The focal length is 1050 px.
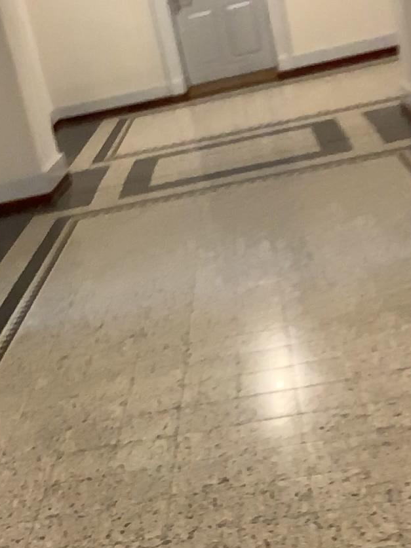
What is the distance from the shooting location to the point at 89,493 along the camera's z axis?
3112 millimetres

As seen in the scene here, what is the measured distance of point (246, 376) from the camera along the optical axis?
370cm

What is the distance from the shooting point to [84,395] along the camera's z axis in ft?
12.6

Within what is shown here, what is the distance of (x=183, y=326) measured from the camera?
4310 mm

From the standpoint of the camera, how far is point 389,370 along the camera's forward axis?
349cm

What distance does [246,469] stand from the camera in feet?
10.0
